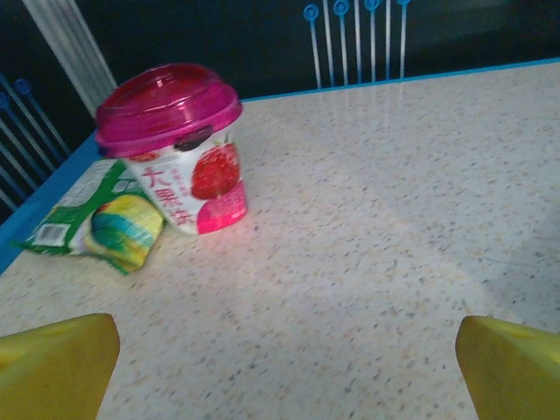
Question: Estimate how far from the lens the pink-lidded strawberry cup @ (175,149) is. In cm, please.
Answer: Approx. 21.4 centimeters.

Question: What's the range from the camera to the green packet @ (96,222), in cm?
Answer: Approx. 27.2 centimeters.

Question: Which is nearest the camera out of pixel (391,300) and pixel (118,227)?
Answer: Pixel (391,300).

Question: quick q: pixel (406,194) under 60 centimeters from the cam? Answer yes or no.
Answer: Yes.

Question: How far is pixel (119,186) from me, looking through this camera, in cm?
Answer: Approx. 29.6 centimeters.

